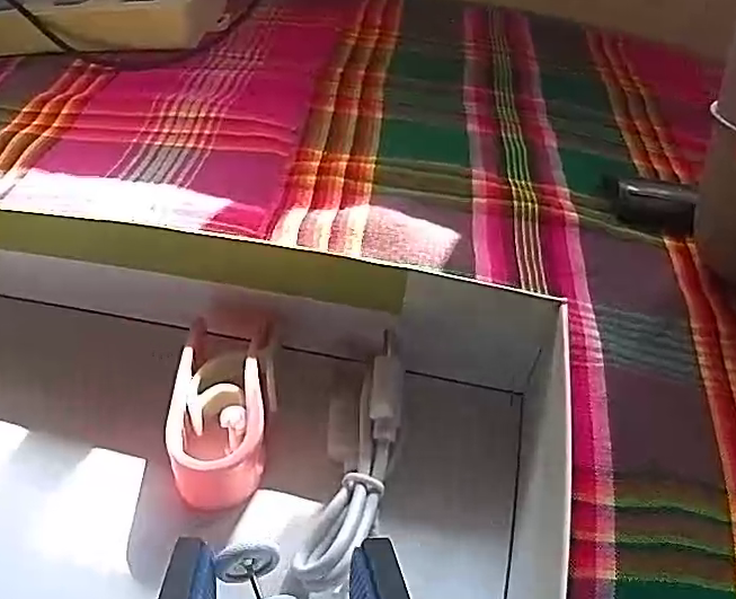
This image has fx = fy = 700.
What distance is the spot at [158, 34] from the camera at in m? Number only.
0.322
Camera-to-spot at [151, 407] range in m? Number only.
0.167
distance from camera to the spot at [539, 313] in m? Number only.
0.161
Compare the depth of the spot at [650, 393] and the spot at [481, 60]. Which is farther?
spot at [481, 60]
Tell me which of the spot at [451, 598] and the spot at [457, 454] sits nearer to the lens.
spot at [451, 598]
